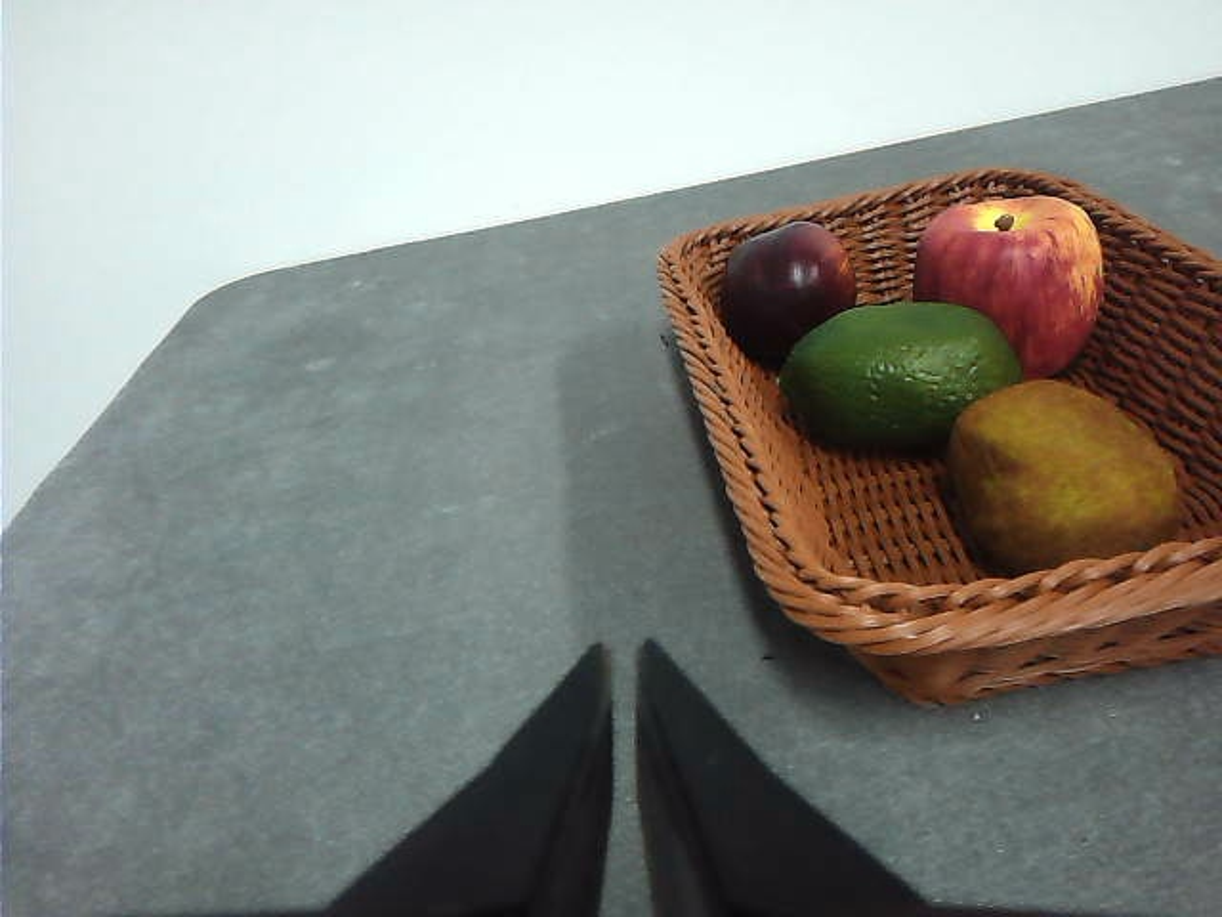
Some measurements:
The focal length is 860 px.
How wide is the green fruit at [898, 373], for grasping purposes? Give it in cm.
5.6 cm.
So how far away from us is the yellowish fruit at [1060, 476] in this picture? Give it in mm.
246 mm.
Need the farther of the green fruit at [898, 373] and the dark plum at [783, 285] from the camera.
The dark plum.
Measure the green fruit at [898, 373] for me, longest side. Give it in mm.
87 mm.
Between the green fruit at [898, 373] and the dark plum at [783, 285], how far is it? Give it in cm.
9.0 cm.
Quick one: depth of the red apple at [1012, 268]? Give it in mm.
326 mm.
